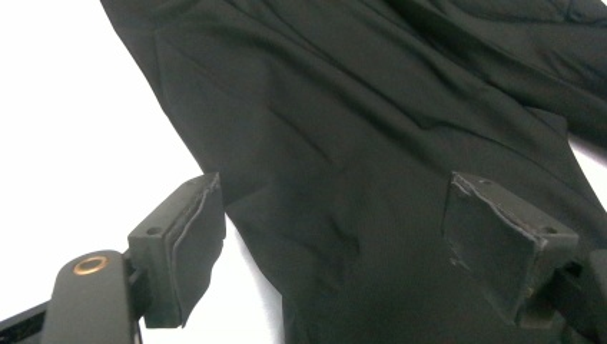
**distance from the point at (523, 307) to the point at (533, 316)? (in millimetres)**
3 millimetres

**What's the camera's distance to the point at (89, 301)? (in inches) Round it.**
2 inches

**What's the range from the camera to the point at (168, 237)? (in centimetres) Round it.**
6 centimetres

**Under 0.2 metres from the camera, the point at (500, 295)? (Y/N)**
Y

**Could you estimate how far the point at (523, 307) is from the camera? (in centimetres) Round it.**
7 centimetres

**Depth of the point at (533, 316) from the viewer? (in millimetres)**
67 millimetres

